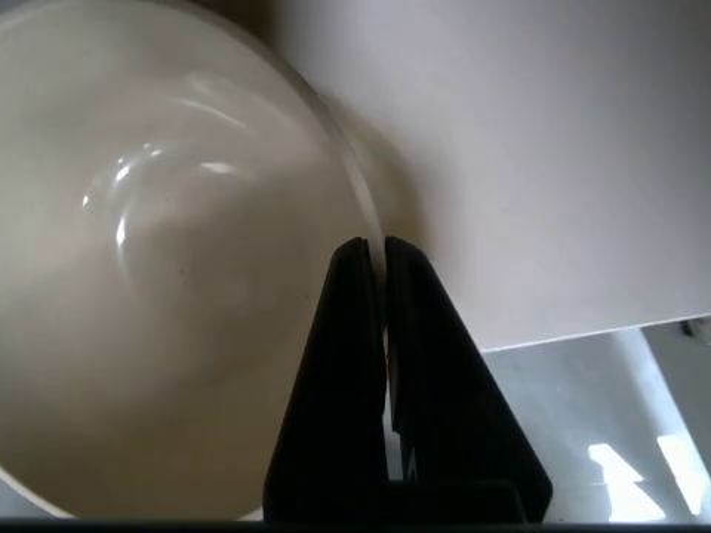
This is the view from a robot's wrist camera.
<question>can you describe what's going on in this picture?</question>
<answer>two black gripper fingers are pinching the edge of a shiny cream-coloured bowl. next to it is a plain pale surface with a straight edge, and past that there's a grey area with bright patches of light at the bottom right.</answer>
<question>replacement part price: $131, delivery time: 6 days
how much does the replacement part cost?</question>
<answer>the replacement part costs $131.</answer>
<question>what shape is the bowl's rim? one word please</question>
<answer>round</answer>
<question>distance from the surface at 222,468 to the bowl @ 122,267, in meters?</question>
<answer>about 0.086m</answer>
<question>Which of the two, the surface at 547,181 or the surface at 28,427, is further from the camera?</question>
<answer>the surface at 547,181</answer>
<question>Find the distance between the surface at 222,468 and the camera. Report lengths in meters.</question>
<answer>about 0.161m</answer>
<question>What is the distance between the camera and the bowl @ 122,267, in meters?</question>
<answer>about 0.187m</answer>
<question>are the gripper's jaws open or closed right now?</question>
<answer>closed, around the bowl's rim</answer>
